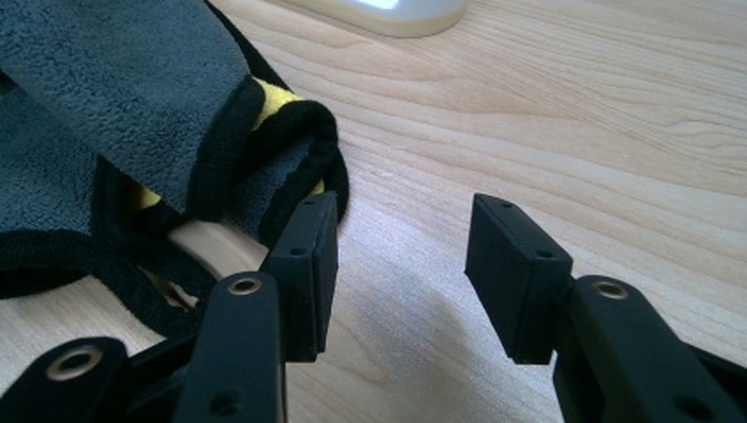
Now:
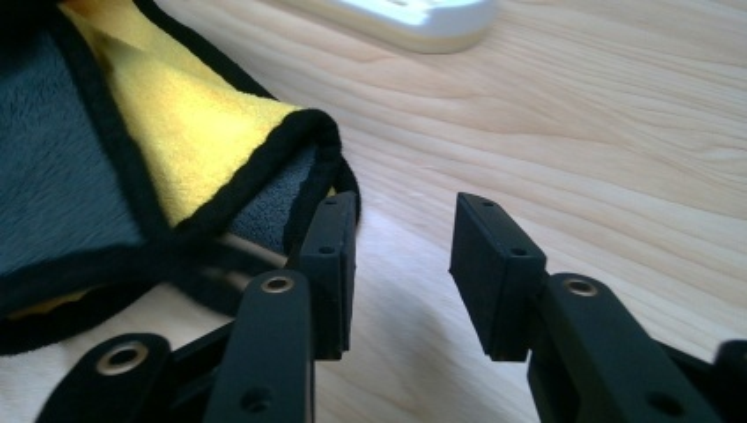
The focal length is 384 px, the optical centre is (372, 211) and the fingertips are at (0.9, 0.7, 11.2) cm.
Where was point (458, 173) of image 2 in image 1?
[429, 153]
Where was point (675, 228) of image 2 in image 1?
[643, 200]
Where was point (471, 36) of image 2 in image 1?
[445, 19]
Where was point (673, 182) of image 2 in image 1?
[642, 156]
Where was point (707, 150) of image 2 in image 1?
[676, 124]
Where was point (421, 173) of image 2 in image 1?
[392, 154]
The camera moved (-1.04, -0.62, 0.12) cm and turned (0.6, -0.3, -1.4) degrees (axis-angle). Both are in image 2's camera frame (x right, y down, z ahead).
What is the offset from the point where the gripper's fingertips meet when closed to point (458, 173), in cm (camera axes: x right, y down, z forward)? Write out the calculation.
In image 1: (429, 153)
Lens distortion: small
Corrected for the turn = (429, 153) rotated by (-0.6, 0.3, 1.4) degrees = (432, 158)
Shift in x = 432 − 458 = -26 px
Pixels from centre = 432 − 372 = 60 px
Depth = (focal length × move right − pixels from centre × move ahead) / shift = (384 × (-1.04) − 60 × 0.12) / (-26) = (-399.36 − 7.2) / (-26) = -406.56 / (-26) = 15.6 cm
Right of the camera = (x − centre x) × depth / focal length = (458 − 372) × 15.6 / 384 = 3.5 cm
Down from the camera = (y − centre y) × depth / focal length = (173 − 211) × 15.6 / 384 = -1.5 cm
Offset = (right, down, depth) − fingertips = (3.5, -1.5, 15.6) − (0.9, 0.7, 11.2) = (2.6, -2.2, 4.4) cm
Between the fingers? no
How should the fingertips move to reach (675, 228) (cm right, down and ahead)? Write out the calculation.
In image 1: (643, 200)
Lens distortion: small
Corrected for the turn = (643, 200) rotated by (-0.6, 0.3, 1.4) degrees = (646, 211)
Shift in x = 646 − 675 = -29 px
Pixels from centre = 646 − 372 = 274 px
Depth = (focal length × move right − pixels from centre × move ahead) / shift = (384 × (-1.04) − 274 × 0.12) / (-29) = (-399.36 − 32.88) / (-29) = -432.24 / (-29) = 14.9 cm
Right of the camera = (x − centre x) × depth / focal length = (675 − 372) × 14.9 / 384 = 11.8 cm
Down from the camera = (y − centre y) × depth / focal length = (228 − 211) × 14.9 / 384 = 0.7 cm
Offset = (right, down, depth) − fingertips = (11.8, 0.7, 14.9) − (0.9, 0.7, 11.2) = (10.9, 0.0, 3.7) cm
Between the fingers? no
